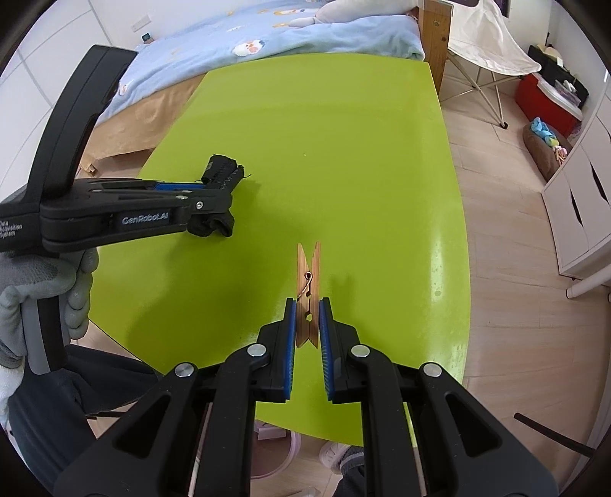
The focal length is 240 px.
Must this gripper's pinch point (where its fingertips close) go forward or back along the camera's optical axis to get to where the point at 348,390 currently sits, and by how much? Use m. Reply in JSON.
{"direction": "back", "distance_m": 0.064}

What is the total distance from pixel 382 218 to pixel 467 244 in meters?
0.089

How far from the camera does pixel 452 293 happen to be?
16.4 centimetres

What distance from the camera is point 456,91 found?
0.845m

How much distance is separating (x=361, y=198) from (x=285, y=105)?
19.2cm

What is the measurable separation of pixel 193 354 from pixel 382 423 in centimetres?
17.2

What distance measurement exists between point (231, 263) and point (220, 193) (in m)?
0.062

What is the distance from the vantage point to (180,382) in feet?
0.193

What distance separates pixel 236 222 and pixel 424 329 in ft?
0.616

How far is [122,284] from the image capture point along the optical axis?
0.209m

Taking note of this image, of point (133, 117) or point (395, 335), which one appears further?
point (133, 117)

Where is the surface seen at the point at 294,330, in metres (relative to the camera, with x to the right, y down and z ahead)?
(-0.005, 0.035, 0.096)

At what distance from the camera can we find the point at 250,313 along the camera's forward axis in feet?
0.582

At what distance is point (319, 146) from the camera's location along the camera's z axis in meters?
0.241

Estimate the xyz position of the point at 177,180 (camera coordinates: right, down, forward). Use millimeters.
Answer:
(-162, -85, 259)

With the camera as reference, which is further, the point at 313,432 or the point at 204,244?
the point at 204,244

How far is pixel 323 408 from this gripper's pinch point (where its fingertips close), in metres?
0.079

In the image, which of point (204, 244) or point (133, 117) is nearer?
point (204, 244)

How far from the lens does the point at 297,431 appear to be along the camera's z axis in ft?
0.435

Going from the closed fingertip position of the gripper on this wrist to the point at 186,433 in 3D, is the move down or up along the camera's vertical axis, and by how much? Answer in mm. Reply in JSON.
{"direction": "down", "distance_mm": 16}

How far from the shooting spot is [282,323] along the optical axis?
0.098m

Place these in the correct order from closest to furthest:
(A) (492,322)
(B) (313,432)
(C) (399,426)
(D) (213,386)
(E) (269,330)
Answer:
1. (C) (399,426)
2. (D) (213,386)
3. (E) (269,330)
4. (B) (313,432)
5. (A) (492,322)

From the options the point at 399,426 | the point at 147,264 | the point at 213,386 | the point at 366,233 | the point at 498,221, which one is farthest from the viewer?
the point at 498,221

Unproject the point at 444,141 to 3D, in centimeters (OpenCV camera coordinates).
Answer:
(17.5, -13.3, 23.6)

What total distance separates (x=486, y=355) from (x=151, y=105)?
4.047ft

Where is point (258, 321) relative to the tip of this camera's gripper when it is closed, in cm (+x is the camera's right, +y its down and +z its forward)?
(-3.7, 2.0, 4.5)

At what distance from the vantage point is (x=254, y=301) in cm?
18.1
